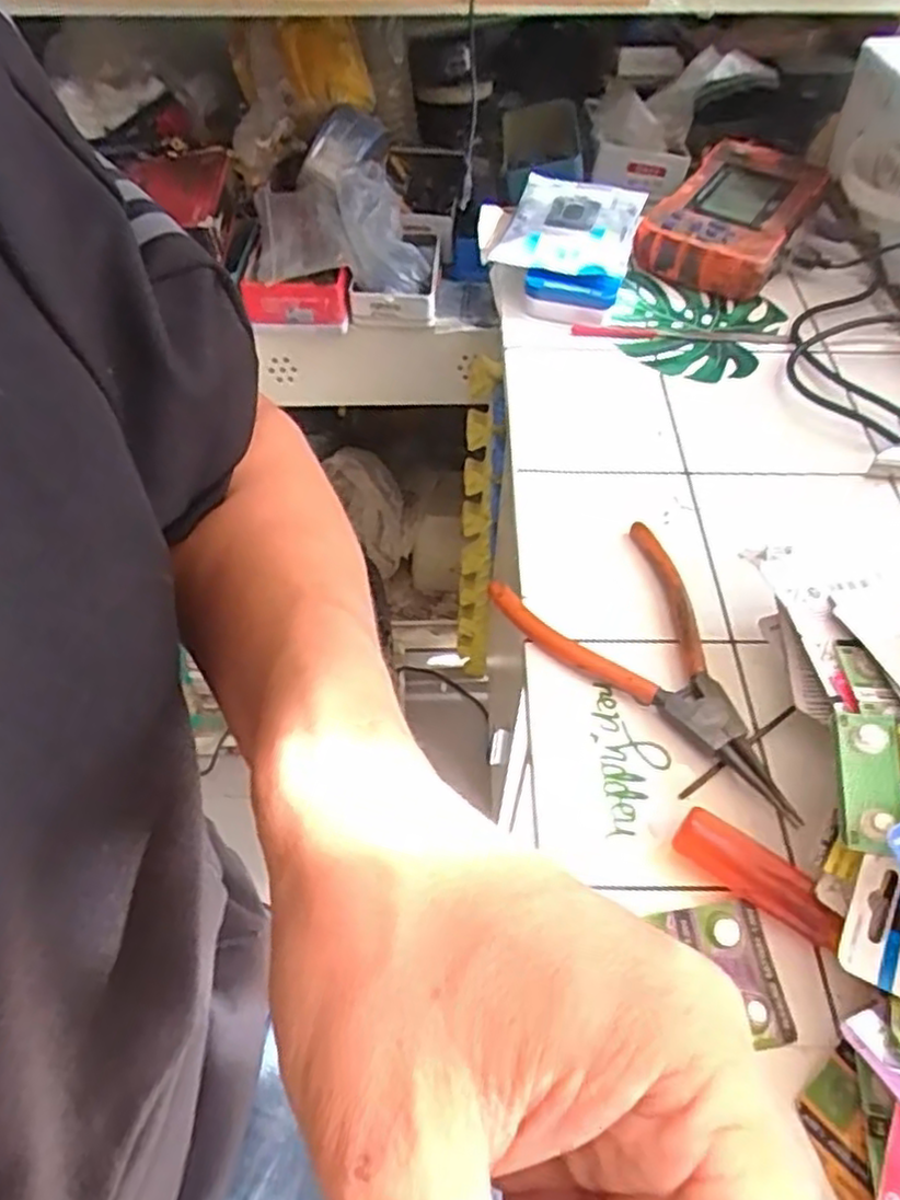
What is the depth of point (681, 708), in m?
0.361
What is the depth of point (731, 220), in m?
0.565
